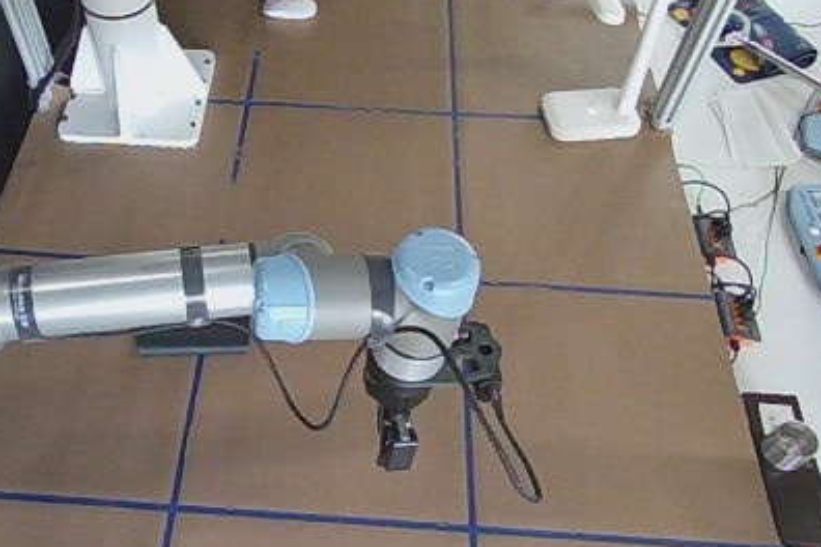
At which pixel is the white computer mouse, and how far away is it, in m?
(289, 7), 1.631 m
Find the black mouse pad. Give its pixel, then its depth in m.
(189, 338), 1.151 m
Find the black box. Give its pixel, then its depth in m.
(799, 500), 1.068 m
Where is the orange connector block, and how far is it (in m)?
(732, 293), 1.300 m
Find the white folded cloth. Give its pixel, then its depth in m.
(749, 127), 1.583 m
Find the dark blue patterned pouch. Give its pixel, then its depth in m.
(747, 19), 1.761 m
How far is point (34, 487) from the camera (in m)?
1.039
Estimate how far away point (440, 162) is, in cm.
139.3
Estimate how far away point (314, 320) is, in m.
0.645
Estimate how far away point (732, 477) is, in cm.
104.9
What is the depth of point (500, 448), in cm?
105.8
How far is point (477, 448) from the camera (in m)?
1.072
